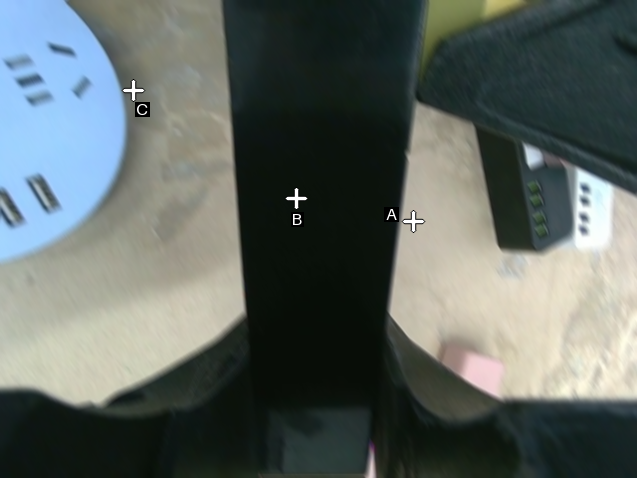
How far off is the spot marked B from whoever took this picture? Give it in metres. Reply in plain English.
0.084 meters, roughly.
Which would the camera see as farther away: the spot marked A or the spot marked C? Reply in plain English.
It's the spot marked A.
